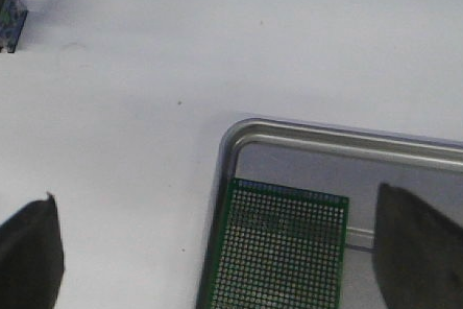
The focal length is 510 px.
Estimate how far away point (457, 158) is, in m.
0.25
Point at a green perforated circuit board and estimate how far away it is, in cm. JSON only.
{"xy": [278, 265], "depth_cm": 24.4}
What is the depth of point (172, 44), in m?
0.31
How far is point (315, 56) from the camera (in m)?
0.29
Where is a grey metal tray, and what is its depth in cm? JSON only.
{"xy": [378, 149], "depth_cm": 25.9}
